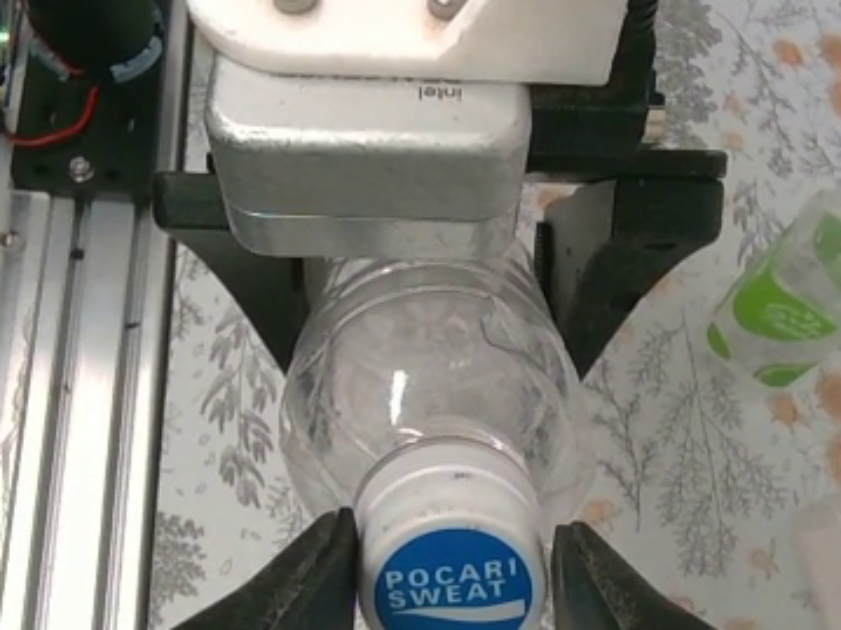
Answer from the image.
Listing them right to left as the camera sees them, which should I name first, the small green bottle at (837, 261) or the white cap at (446, 507)?
A: the small green bottle
B: the white cap
-> A
With image x growing to the right, if the target is the small green bottle at (837, 261) and the gripper is at the white cap at (446, 507), is the error (target x minus gripper x) positive or negative?
A: negative
B: positive
-> B
